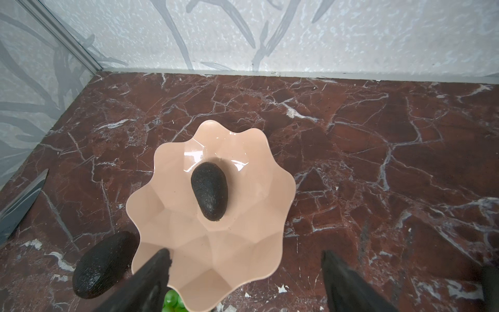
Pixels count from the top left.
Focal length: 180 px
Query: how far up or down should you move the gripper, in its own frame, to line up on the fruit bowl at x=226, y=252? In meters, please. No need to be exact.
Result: Down 0.15 m.
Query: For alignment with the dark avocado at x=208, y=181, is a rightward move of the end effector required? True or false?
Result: False.
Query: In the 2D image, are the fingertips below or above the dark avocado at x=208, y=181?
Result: Below.
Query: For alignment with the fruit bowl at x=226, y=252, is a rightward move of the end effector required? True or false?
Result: False.
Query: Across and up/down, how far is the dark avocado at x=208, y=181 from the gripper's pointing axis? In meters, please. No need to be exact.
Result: Left 0.05 m; down 0.07 m.
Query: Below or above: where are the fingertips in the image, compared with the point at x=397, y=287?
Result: Above.
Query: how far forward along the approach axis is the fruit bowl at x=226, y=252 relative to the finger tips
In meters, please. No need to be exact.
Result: About 0.11 m.
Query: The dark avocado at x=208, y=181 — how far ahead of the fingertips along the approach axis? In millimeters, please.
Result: About 168 mm.
